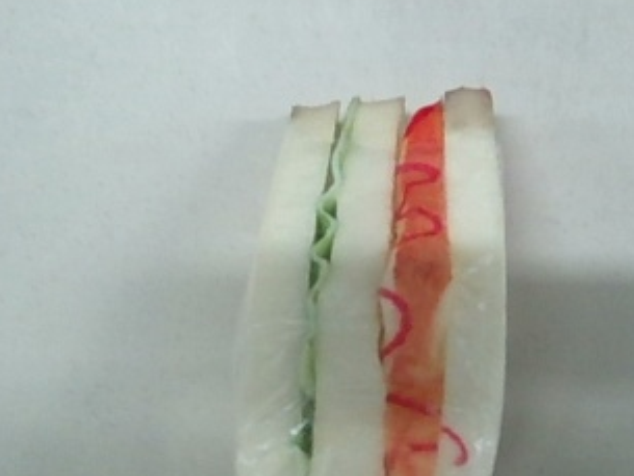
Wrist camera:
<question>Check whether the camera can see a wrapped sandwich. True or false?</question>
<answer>true</answer>
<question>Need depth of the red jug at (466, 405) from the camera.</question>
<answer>There isn't a red jug in this view.</answer>
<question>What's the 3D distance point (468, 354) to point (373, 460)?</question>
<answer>Around 1.0 inches, point to point.</answer>
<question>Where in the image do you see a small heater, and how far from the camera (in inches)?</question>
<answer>This photo doesn't show any small heater.</answer>
